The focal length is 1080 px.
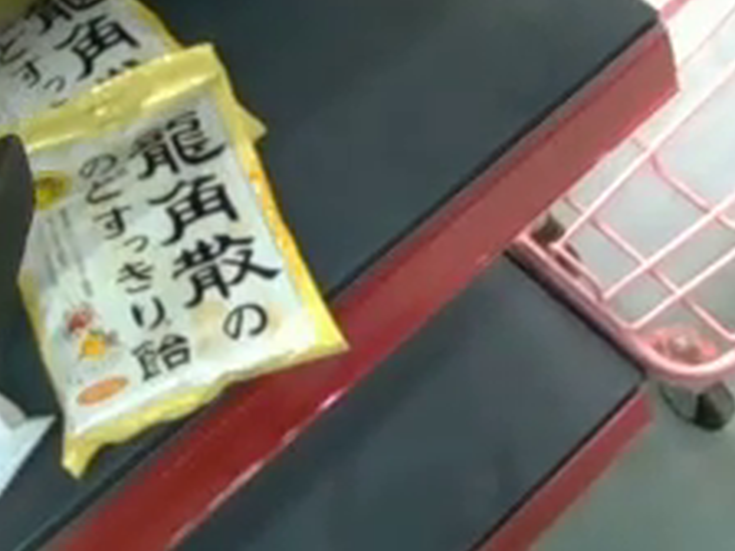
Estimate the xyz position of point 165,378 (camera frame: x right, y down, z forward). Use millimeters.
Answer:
(-86, 44, 469)

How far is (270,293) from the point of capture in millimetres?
487

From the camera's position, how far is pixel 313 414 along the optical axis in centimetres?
52.6

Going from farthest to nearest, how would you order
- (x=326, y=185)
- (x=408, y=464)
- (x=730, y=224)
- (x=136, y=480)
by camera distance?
1. (x=730, y=224)
2. (x=408, y=464)
3. (x=326, y=185)
4. (x=136, y=480)

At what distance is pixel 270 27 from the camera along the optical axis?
0.59 meters

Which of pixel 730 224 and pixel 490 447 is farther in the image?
pixel 730 224

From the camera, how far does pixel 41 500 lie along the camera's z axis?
46.8cm

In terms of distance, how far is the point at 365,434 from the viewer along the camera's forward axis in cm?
88.3

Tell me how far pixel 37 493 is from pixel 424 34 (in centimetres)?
30.5

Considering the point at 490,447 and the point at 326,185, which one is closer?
the point at 326,185

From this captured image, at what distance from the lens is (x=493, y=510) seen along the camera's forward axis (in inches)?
33.58

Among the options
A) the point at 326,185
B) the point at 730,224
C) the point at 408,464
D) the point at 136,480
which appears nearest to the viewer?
the point at 136,480

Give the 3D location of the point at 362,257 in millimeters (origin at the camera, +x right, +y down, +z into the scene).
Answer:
(-2, -9, 520)

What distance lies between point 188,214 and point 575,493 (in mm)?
507

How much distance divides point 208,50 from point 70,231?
4.90 inches

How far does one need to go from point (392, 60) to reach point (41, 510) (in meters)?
0.28

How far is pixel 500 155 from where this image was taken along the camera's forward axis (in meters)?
0.55

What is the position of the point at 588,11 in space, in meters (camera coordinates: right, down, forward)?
(0.120, -0.143, 0.583)

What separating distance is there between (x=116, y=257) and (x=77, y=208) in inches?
1.40

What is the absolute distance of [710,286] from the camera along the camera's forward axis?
3.300ft

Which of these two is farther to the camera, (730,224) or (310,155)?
(730,224)

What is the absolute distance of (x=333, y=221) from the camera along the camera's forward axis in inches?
20.87

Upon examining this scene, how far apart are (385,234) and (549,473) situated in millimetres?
405
